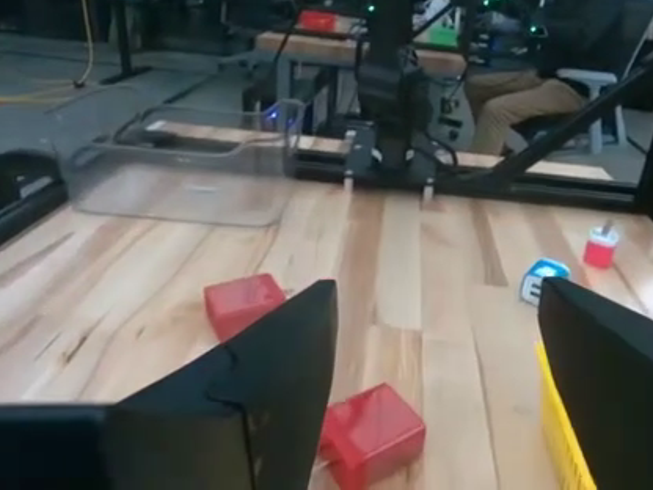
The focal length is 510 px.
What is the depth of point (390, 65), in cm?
61.9
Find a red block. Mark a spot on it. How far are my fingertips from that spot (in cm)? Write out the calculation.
Where the fingertips would meet: pixel (446, 302), depth ≈ 11.0 cm
Red block: pixel (372, 426), depth ≈ 30.5 cm
Forward = object depth - fingertip depth = 30.5 - 11.0 = 19.5 cm
Right of the fingertips ≈ -2.6 cm
Down from the fingertips ≈ 10.9 cm
Total distance = √(forward² + right² + down²) = √(19.5² + (-2.6)² + 10.9²) = 22.5 cm
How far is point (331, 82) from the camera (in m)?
2.939
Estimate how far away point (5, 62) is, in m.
4.595
